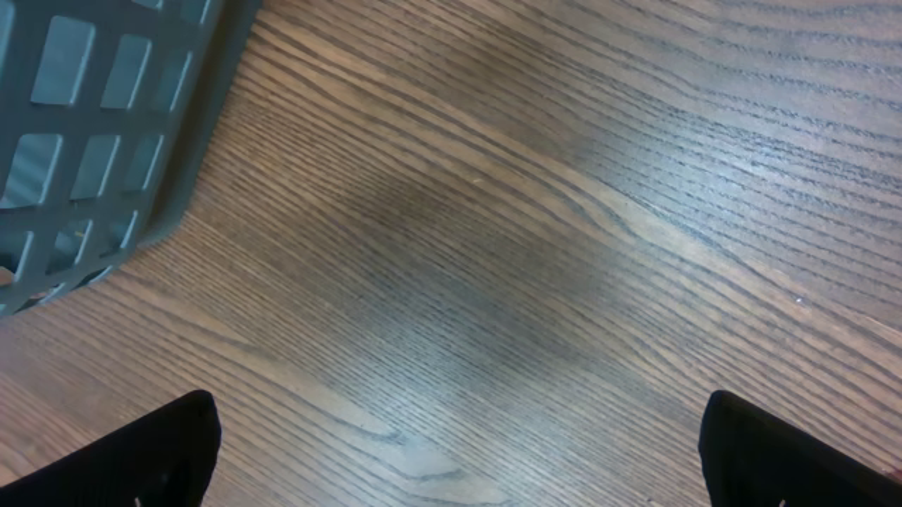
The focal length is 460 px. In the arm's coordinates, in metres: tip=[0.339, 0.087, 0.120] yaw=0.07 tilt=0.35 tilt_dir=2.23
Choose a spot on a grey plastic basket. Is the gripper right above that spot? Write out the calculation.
Grey plastic basket: pixel (95, 96)
Spot straight below the gripper: (505, 281)
Error right in the image: about -0.129 m
Error up in the image: about 0.074 m
Image right, in the arm's axes = (cos(yaw), sin(yaw)) = (cos(0.07), sin(0.07)) = (0.998, 0.070)
Image up, in the arm's axes = (-sin(yaw), cos(yaw)) = (-0.070, 0.998)
Move = error right * image right + error up * image up = -0.129 * (0.998, 0.070) + 0.074 * (-0.070, 0.998) = (-0.134, 0.065) m
Goal = tip + move = (0.339, 0.087) + (-0.134, 0.065) = (0.205, 0.152) m
Distance to move = sqrt((-0.134)^2 + 0.065^2) = 0.149 m
Lined up (within 0.02 m)? 0.149 >= 0.02, so no
